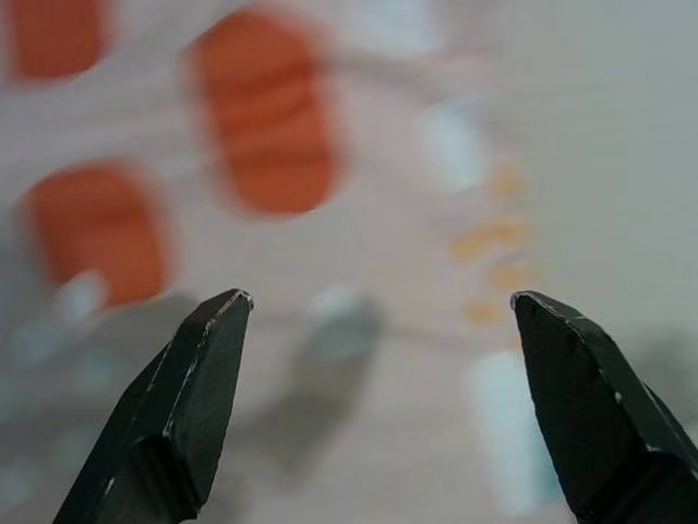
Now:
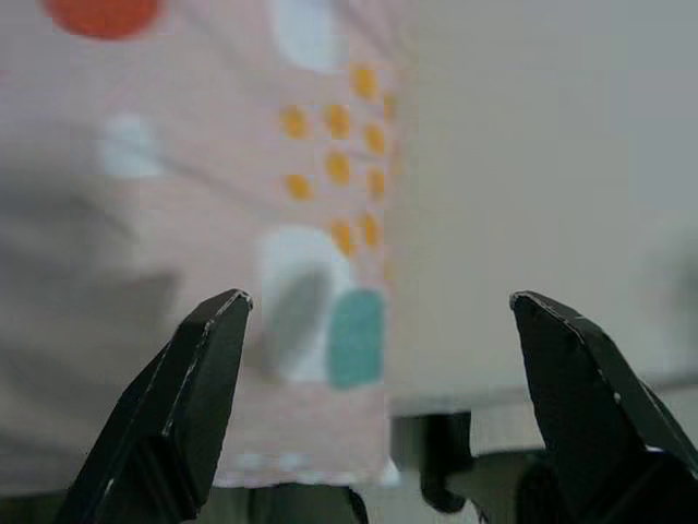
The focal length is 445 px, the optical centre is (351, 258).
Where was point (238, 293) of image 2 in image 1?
on the gripper
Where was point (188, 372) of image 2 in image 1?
on the gripper
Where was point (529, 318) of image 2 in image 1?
on the gripper
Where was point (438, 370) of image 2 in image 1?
hidden
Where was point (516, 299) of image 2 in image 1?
on the gripper
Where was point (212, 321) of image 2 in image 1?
on the gripper
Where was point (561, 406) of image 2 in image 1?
on the gripper
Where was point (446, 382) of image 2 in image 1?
hidden
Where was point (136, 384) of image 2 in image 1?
on the gripper
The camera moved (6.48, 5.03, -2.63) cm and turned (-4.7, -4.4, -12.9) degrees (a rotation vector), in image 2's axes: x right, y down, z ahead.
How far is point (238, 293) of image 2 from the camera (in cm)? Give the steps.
Same point in image 1: it moves with the camera, so can't triangulate
Estimated depth ≈ 11.0 cm
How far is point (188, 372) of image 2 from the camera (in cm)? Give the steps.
Same point in image 1: it moves with the camera, so can't triangulate
Estimated depth ≈ 7.8 cm
